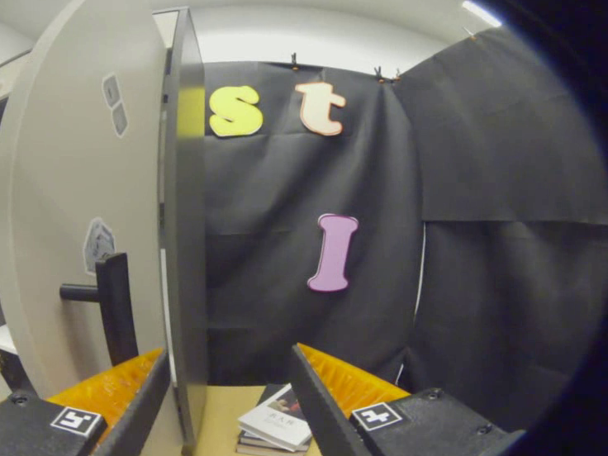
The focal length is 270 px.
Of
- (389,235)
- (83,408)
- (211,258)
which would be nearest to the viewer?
(83,408)

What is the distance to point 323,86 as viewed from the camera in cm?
96.0

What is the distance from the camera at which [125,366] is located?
0.297ft

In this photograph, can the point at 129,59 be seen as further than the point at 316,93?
No

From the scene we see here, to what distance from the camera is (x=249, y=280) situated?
82.8 cm

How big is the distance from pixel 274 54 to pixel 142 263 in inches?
46.10

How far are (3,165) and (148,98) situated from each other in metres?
0.233

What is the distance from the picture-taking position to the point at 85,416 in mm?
40

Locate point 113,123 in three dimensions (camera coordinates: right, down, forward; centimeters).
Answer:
(-15.1, -10.9, 16.4)

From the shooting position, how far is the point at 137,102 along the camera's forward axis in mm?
208

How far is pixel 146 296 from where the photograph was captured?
239 mm

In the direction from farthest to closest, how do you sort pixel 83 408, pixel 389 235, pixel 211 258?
pixel 389 235, pixel 211 258, pixel 83 408

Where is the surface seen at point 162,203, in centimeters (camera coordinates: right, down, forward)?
(-17.1, -3.7, 28.7)

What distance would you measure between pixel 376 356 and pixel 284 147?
949mm

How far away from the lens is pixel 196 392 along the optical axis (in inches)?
15.32

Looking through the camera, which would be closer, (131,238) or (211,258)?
(131,238)

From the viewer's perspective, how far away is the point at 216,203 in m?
0.820

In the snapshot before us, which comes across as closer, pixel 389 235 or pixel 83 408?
pixel 83 408

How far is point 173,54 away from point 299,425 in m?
0.827

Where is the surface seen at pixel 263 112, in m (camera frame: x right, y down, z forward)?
(-0.120, -0.490, 0.894)

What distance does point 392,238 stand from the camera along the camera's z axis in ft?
3.033

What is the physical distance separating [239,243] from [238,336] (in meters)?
0.364

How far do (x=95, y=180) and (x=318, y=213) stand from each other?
30.63 inches
